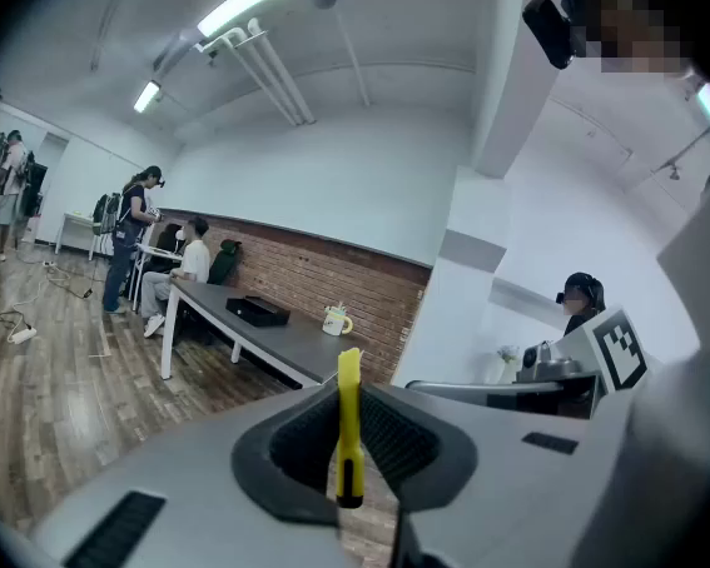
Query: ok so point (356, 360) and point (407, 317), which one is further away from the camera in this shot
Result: Point (407, 317).
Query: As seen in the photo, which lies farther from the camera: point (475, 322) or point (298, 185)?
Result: Point (298, 185).
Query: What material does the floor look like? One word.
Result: Wood
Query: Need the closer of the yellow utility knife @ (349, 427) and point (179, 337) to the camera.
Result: The yellow utility knife @ (349, 427).
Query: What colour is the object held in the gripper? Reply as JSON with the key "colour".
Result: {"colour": "yellow"}
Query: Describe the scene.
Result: A gripper holds a slim tool in a large room with pale walls, a low brick section and ceiling lights. A long dark-topped table with a black tray and a mug-like container stands along the wall. Several people are around the room, some wearing headgear, with one seated near the table.
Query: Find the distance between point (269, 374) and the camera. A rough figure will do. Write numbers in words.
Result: One hundred sixty-one centimetres.
